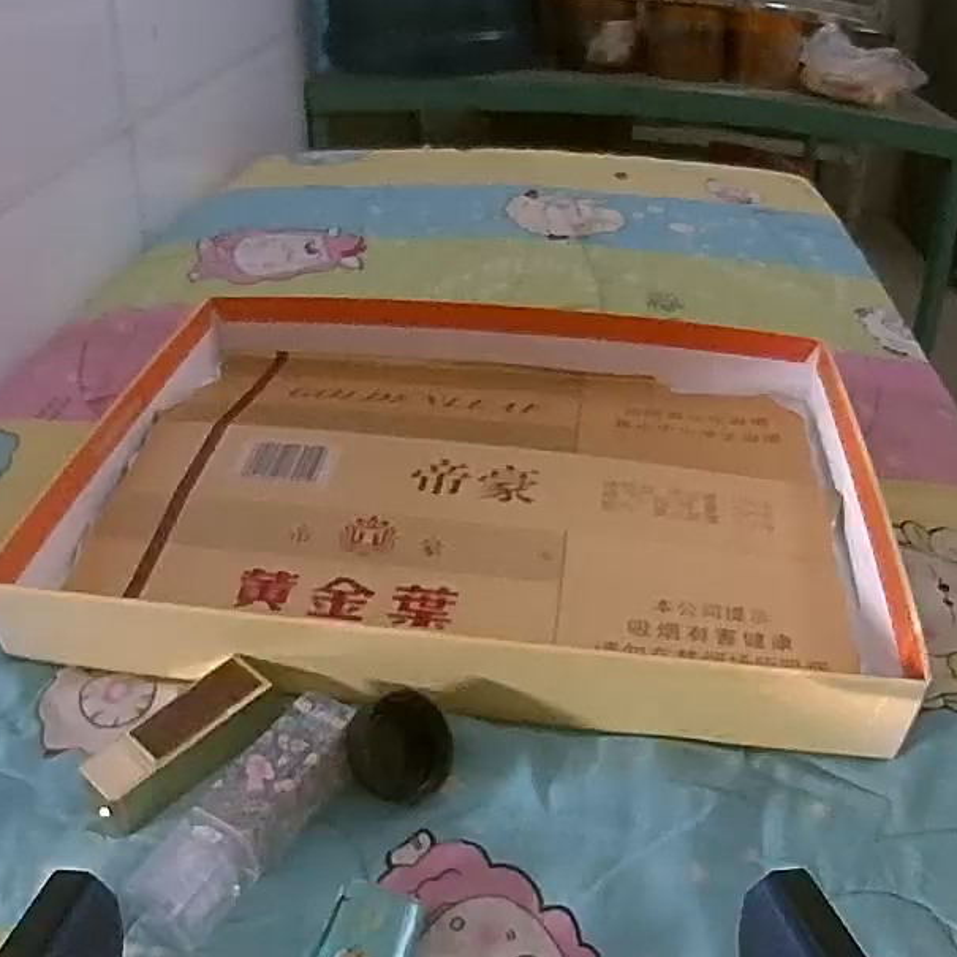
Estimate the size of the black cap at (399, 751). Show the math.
Actual span ≈ 3.1 cm
Endpoints: (399, 688), (399, 802)
Apparent span = 802 - 688 = 114 px
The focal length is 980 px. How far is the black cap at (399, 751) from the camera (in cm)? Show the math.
Depth = focal length × actual span / apparent span = 980 × 3.1 / 114 = 26.6 cm
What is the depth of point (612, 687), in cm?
27.2
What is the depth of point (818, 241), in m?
0.617
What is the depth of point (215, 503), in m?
0.366
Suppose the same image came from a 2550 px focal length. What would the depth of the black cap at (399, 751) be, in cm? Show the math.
Depth = focal length × actual span / apparent span = 2550 × 3.1 / 114 = 69.3 cm
